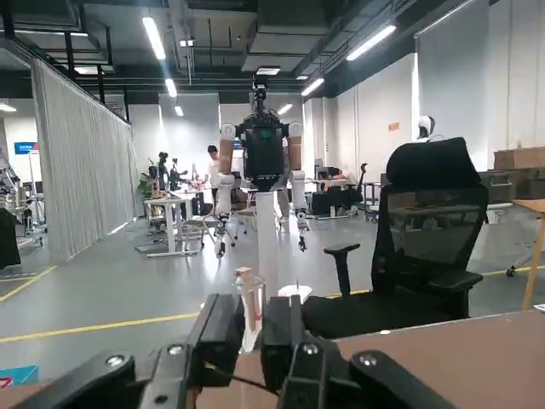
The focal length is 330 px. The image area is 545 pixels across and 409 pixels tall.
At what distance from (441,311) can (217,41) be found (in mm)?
6570

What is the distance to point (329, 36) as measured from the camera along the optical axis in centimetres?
587.4

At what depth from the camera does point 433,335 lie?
0.570 meters

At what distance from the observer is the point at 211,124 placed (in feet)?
22.951

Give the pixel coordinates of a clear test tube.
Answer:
[250, 299]

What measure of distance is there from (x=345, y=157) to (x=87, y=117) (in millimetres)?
5171

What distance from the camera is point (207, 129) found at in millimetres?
7002

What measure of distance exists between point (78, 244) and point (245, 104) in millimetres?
4212

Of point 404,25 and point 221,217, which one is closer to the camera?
point 221,217

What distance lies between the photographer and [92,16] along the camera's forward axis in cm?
520.2

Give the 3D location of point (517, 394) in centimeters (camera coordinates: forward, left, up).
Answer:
(41.8, -30.9, -23.8)

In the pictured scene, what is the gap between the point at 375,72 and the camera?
679.4 centimetres

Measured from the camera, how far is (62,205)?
4.339 m

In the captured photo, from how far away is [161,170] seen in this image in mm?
5066

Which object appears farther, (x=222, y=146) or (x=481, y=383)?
(x=222, y=146)

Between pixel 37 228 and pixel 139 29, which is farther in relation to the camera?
pixel 37 228

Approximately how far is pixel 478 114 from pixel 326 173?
2.982 meters

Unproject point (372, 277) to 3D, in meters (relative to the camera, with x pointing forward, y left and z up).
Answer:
(1.606, -0.475, -0.339)
